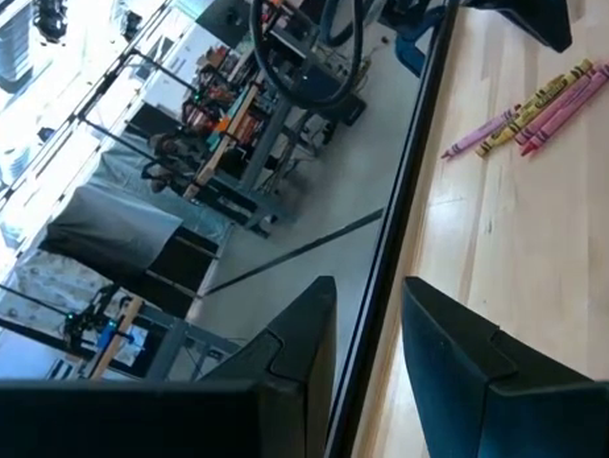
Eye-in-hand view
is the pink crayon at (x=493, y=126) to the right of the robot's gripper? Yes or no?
yes
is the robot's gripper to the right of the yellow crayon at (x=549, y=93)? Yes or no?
no
